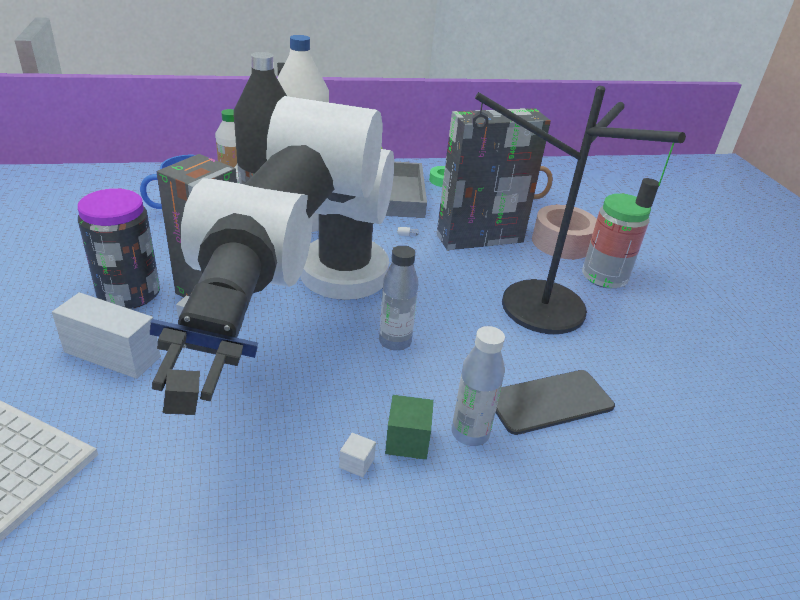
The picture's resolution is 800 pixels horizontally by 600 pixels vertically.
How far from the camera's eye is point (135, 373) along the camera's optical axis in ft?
2.613

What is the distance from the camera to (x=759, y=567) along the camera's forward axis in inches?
25.88

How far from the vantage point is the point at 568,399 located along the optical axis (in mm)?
821

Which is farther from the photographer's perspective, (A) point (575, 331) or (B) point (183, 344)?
(A) point (575, 331)

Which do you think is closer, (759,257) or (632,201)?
(632,201)

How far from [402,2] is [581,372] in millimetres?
3594

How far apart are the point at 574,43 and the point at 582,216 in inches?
108.39

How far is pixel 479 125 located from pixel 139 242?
1.554ft

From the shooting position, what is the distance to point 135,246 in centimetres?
86.0

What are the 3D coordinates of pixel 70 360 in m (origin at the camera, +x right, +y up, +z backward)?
(-0.417, -0.077, -0.820)

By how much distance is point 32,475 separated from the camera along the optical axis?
65.8 centimetres

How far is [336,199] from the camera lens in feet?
2.865

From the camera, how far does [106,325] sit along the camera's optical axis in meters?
0.777

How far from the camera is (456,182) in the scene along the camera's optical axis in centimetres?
102.8

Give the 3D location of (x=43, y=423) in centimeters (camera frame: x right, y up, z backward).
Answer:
(-39.5, -13.7, -71.7)

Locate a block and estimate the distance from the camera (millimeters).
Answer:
(357, 454), 696 millimeters

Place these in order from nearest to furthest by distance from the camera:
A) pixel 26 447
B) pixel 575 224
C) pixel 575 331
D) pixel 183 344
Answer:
pixel 183 344 → pixel 26 447 → pixel 575 331 → pixel 575 224

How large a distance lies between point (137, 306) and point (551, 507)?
610mm
